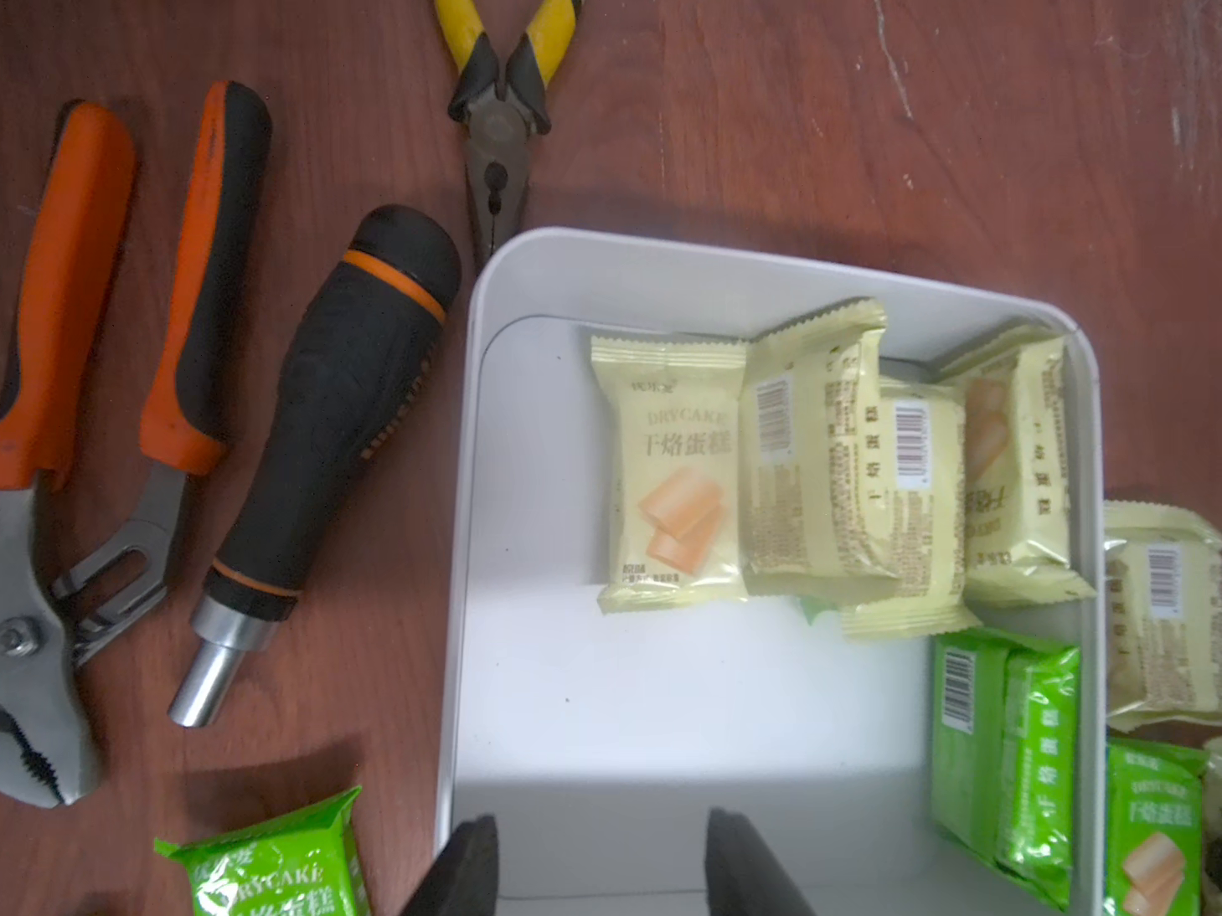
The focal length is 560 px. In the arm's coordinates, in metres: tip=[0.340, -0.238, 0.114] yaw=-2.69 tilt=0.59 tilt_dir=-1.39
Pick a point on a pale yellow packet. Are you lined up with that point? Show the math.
Pale yellow packet: pixel (672, 385)
Where the gripper would land: (558, 698)
Offset right in the image ≈ 0.038 m
Offset up in the image ≈ 0.101 m
Image right, in the arm's axes = (cos(yaw), sin(yaw)) = (cos(-2.69), sin(-2.69)) = (-0.900, -0.436)
Image up, in the arm's axes = (-sin(yaw), cos(yaw)) = (0.436, -0.900)
Move = offset right × image right + offset up × image up = 0.038 × (-0.900, -0.436) + 0.101 × (0.436, -0.900) = (0.010, -0.107) m
Goal = tip + move = (0.340, -0.238) + (0.010, -0.107) = (0.350, -0.345) m
Distance to move = √(0.010² + (-0.107)²) = 0.107 m
Lined up (within 0.02 m)? 0.107 ≥ 0.02, so no
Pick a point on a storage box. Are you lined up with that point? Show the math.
Storage box: pixel (616, 723)
Where the gripper would land: (558, 698)
Offset right in the image ≈ 0.020 m
Offset up in the image ≈ -0.009 m
Image right, in the arm's axes = (cos(yaw), sin(yaw)) = (cos(-2.69), sin(-2.69)) = (-0.900, -0.436)
Image up, in the arm's axes = (-sin(yaw), cos(yaw)) = (0.436, -0.900)
Move = offset right × image right + offset up × image up = 0.020 × (-0.900, -0.436) + (-0.009) × (0.436, -0.900) = (-0.022, -0.001) m
Goal = tip + move = (0.340, -0.238) + (-0.022, -0.001) = (0.318, -0.239) m
Distance to move = √((-0.022)² + (-0.001)²) = 0.022 m
Lined up (within 0.02 m)? 0.022 ≥ 0.02, so no
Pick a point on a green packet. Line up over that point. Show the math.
Green packet: pixel (275, 877)
Where the gripper would land: (558, 698)
Offset right in the image ≈ -0.082 m
Offset up in the image ≈ -0.041 m
Image right, in the arm's axes = (cos(yaw), sin(yaw)) = (cos(-2.69), sin(-2.69)) = (-0.900, -0.436)
Image up, in the arm's axes = (-sin(yaw), cos(yaw)) = (0.436, -0.900)
Move = offset right × image right + offset up × image up = -0.082 × (-0.900, -0.436) + (-0.041) × (0.436, -0.900) = (0.056, 0.073) m
Goal = tip + move = (0.340, -0.238) + (0.056, 0.073) = (0.396, -0.165) m
Distance to move = √(0.056² + 0.073²) = 0.092 m
Lined up to begin with (within 0.02 m)? 0.092 ≥ 0.02, so no
